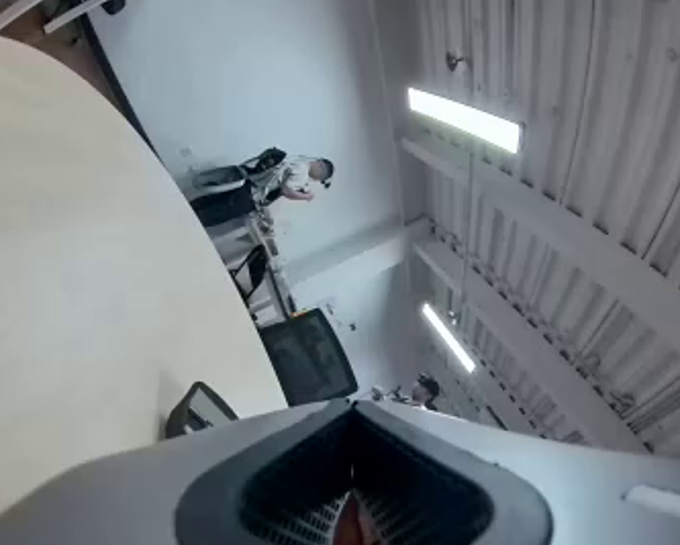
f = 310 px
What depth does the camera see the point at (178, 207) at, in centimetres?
roughly 68.2 cm
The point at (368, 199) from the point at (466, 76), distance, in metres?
roughly 1.957 m
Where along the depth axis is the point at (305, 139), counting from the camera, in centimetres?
roughly 321.5 cm
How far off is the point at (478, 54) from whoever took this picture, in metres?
roughly 2.203 m
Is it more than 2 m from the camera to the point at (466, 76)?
yes
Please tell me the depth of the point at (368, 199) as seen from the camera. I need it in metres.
roughly 4.005 m
